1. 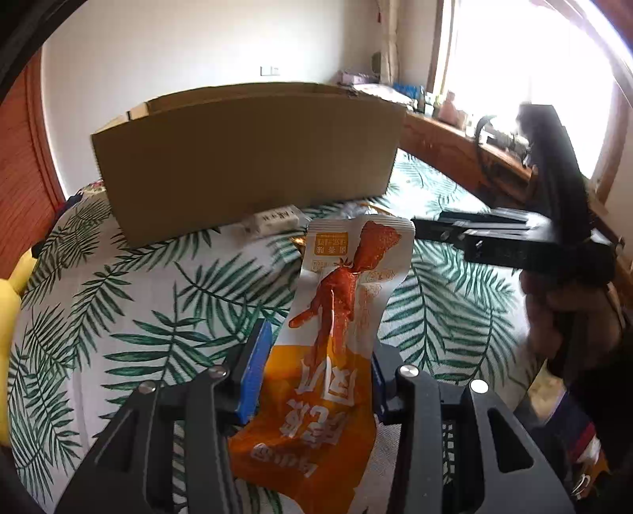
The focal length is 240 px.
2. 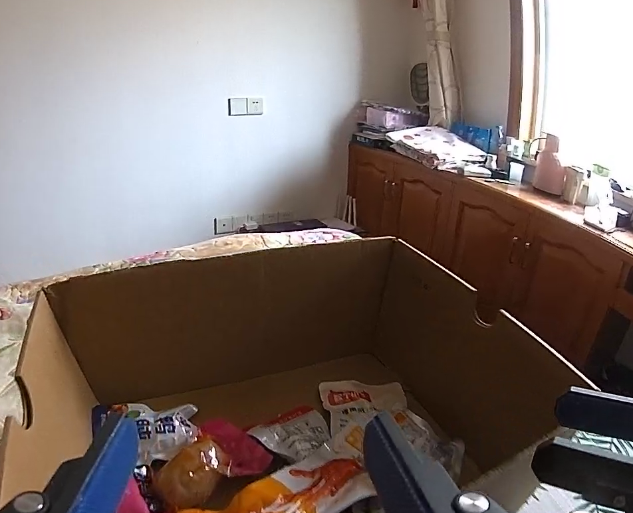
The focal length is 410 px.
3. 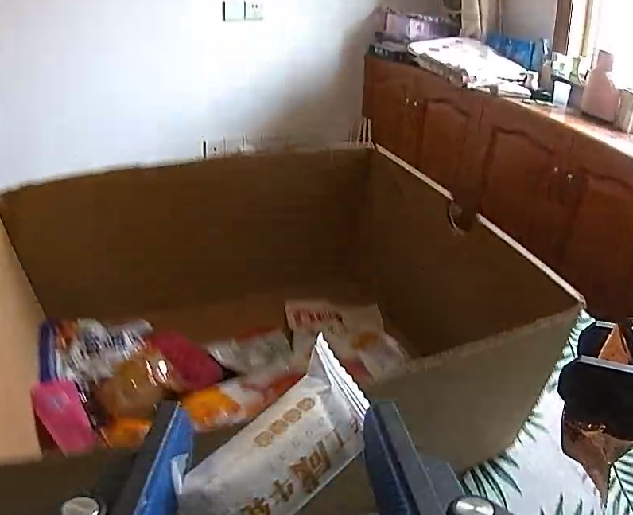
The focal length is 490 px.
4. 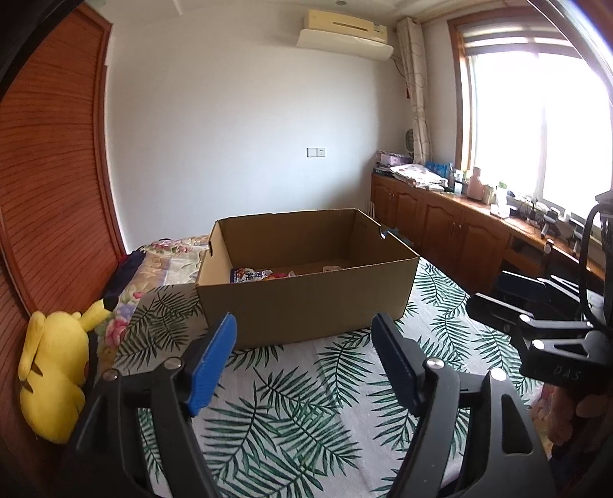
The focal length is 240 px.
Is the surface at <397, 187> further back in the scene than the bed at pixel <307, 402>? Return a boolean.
True

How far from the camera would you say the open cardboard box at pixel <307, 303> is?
11.7 inches

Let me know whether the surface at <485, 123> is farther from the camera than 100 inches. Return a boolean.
False

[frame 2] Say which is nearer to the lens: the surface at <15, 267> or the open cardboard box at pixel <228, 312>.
The open cardboard box at pixel <228, 312>

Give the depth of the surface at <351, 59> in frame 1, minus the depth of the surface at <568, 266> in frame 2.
18.1 inches

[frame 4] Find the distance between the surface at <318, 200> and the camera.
86.8 inches

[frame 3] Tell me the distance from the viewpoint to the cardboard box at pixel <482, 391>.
8.5 inches

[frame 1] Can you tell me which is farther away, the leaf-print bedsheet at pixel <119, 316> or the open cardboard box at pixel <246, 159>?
The open cardboard box

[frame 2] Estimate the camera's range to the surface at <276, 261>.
12.7 inches

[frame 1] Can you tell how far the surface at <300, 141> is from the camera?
7.7 inches

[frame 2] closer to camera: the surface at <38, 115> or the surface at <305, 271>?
The surface at <305, 271>

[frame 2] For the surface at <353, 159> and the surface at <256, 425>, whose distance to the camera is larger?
The surface at <353, 159>

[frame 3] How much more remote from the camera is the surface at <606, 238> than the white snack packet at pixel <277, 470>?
43.9 inches

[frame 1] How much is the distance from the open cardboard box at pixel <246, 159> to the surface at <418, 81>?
79.9 inches

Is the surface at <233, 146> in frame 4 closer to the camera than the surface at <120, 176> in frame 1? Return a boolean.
False

